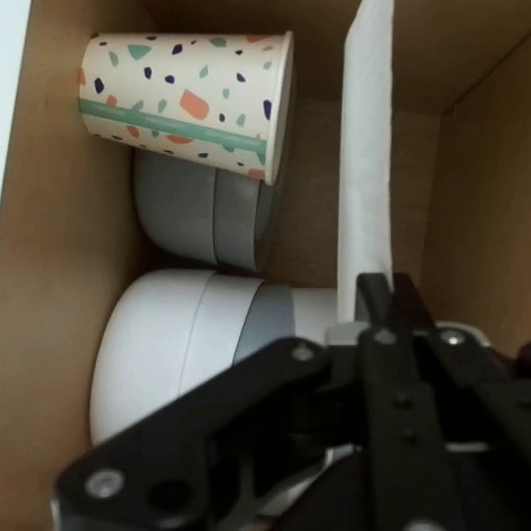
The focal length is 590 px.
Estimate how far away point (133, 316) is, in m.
0.42
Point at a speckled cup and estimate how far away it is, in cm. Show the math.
Position in the image: (183, 93)
Opposite edges: (183, 158), (187, 34)
Size in pixels = sqrt((187 - 183)^2 + (158 - 34)^2) = 124 px
Physical size ≈ 6.7 cm
Distance = focal length * physical size / size in pixels = 590 * 6.7 / 124 = 31.9 cm
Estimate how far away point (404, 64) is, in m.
0.45
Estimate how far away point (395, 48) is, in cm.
41.7
